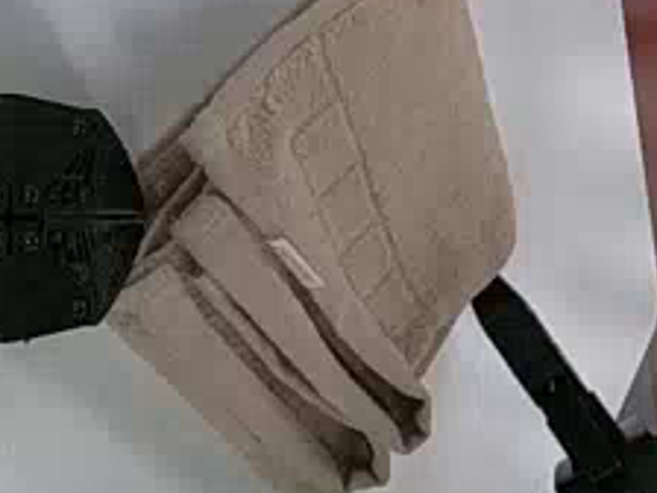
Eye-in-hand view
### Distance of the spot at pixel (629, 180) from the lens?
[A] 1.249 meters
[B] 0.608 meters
B

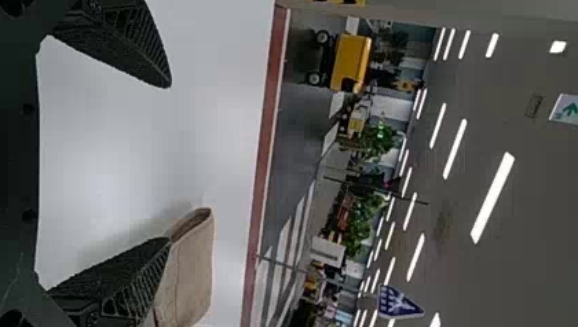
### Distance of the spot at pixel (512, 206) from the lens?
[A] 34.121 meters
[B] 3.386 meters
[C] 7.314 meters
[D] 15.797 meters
B

